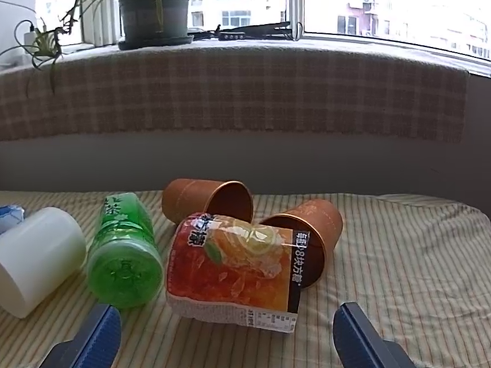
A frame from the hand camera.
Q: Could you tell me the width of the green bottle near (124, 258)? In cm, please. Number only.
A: 5.5
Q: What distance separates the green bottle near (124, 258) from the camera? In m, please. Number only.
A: 0.270
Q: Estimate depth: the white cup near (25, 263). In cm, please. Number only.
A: 25.7
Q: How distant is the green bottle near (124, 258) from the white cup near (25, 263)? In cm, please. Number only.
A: 8.7
